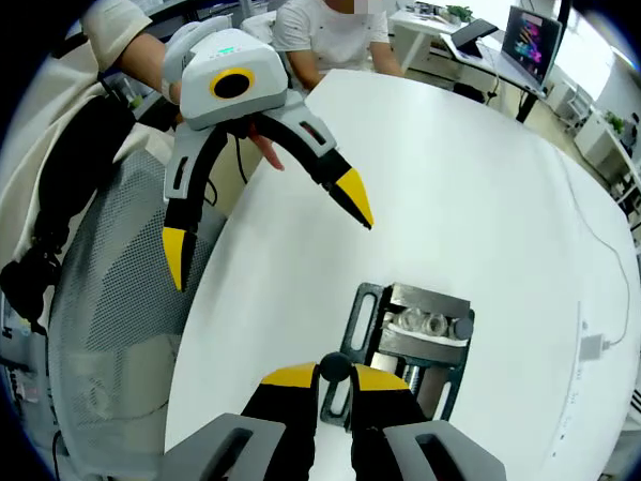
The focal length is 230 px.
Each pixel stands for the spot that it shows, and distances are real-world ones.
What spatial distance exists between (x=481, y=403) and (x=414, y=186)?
11.27 inches

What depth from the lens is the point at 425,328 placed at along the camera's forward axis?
15.9cm

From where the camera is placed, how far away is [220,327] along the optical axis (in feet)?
0.733

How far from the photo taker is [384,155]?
0.305 metres

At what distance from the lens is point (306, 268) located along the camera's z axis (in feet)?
0.800

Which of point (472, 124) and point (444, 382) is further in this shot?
point (472, 124)

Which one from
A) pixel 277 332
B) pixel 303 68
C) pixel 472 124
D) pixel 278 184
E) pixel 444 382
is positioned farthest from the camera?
pixel 303 68

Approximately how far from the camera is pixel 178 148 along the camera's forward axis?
0.142 m

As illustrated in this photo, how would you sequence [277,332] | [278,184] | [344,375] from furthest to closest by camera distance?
[278,184] > [277,332] > [344,375]

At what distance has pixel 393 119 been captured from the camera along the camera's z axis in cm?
34.4

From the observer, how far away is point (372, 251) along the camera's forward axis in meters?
0.245

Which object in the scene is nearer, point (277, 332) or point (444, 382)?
point (444, 382)

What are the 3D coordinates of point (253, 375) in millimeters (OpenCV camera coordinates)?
(-72, 139, 199)

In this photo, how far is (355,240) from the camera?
0.253 metres

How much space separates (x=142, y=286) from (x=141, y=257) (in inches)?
1.41

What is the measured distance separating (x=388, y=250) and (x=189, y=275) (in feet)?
0.833

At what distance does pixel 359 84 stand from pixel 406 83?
0.117m

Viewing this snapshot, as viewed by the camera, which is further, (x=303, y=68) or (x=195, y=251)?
(x=303, y=68)

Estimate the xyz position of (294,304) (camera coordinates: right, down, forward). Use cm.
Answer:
(-2.7, 6.6, 22.8)

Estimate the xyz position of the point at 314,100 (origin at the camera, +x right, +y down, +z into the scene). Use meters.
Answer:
(-0.015, -0.278, 0.387)

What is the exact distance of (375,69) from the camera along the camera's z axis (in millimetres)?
685

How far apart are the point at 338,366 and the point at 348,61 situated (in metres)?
0.909

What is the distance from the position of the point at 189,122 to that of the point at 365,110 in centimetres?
32.5
